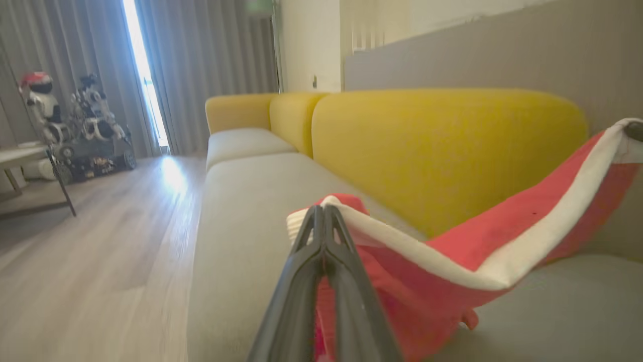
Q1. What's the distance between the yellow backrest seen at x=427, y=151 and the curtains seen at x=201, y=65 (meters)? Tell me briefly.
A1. Close to 3.340 metres.

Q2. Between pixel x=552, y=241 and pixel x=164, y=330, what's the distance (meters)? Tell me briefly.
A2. 1.022 metres

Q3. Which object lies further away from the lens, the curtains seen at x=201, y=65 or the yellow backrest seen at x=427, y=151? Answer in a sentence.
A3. The curtains are the more distant one.

